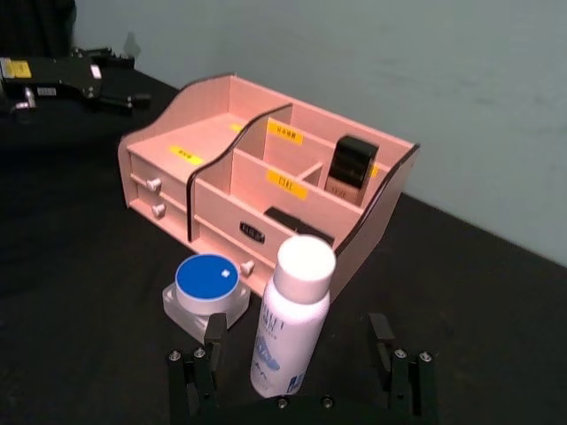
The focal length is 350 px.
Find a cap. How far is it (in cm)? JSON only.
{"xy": [306, 265], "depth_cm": 20.2}
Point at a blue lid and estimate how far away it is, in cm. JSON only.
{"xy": [207, 276], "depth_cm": 29.9}
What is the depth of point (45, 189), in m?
0.45
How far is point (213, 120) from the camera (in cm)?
48.5
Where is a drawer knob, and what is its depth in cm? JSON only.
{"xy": [154, 185], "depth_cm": 38.5}
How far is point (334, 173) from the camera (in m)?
0.35
